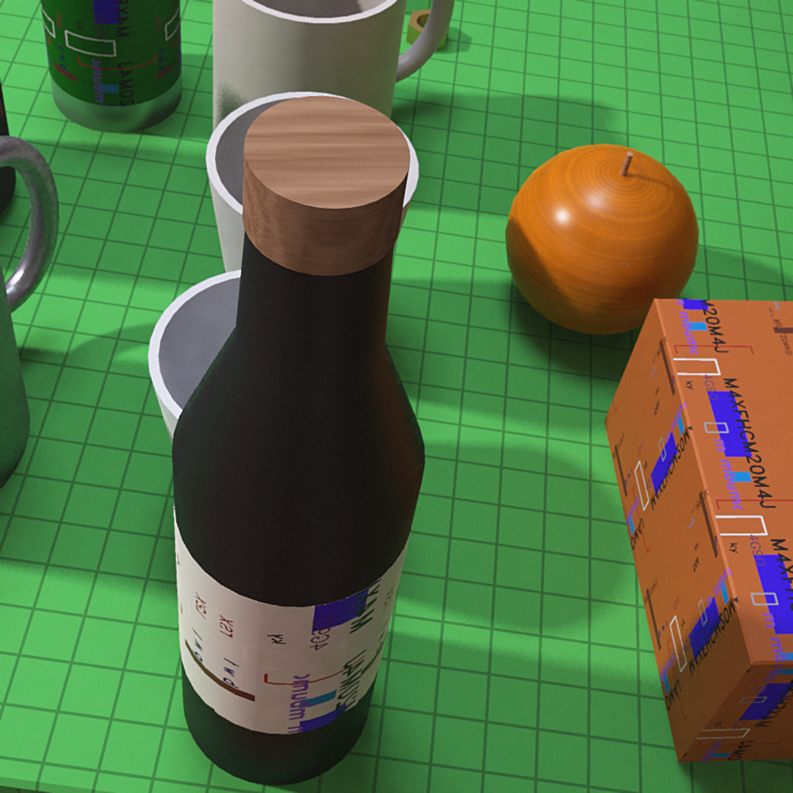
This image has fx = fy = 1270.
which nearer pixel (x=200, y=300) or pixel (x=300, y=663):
Pixel (x=300, y=663)
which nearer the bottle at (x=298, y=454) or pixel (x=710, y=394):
The bottle at (x=298, y=454)
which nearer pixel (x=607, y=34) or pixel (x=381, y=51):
Pixel (x=381, y=51)
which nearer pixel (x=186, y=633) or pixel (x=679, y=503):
Pixel (x=186, y=633)
